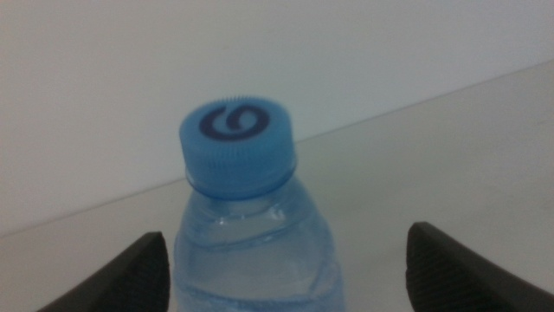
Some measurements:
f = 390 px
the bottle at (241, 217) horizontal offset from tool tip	1.4 inches left
